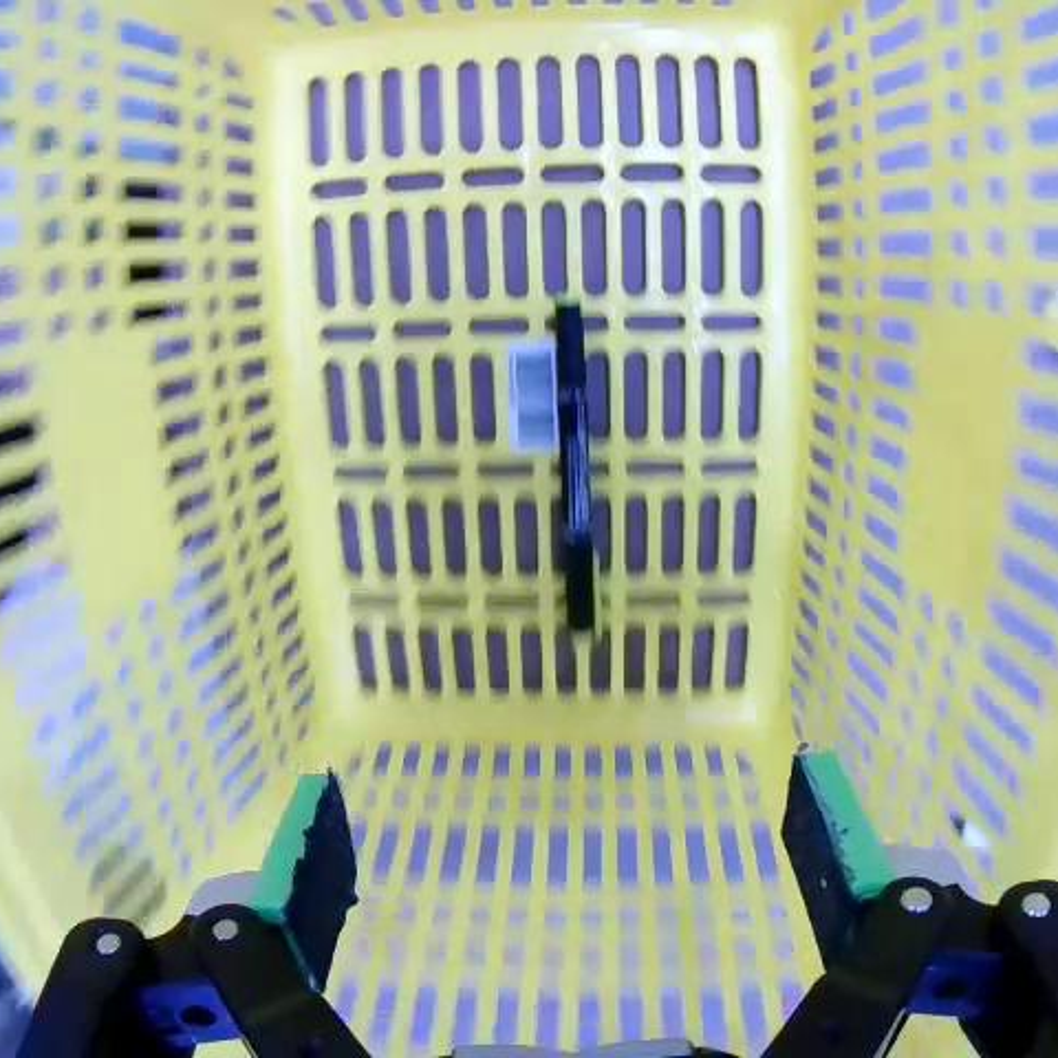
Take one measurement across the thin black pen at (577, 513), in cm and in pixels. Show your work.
Real size ≈ 12.2 cm
Opposite edges: (568, 302), (582, 630)
Size in the image = √((582 - 568)² + (630 - 302)²) = 328 px
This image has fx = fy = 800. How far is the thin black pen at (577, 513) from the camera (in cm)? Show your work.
Depth = focal length · real size / size in the image = 800 · 12.2 / 328 = 29.8 cm
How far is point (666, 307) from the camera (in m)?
0.271
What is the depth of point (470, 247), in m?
0.268
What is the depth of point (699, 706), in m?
0.322
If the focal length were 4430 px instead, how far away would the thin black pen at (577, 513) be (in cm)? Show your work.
Depth = focal length · real size / size in the image = 4430 · 12.2 / 328 = 164.8 cm
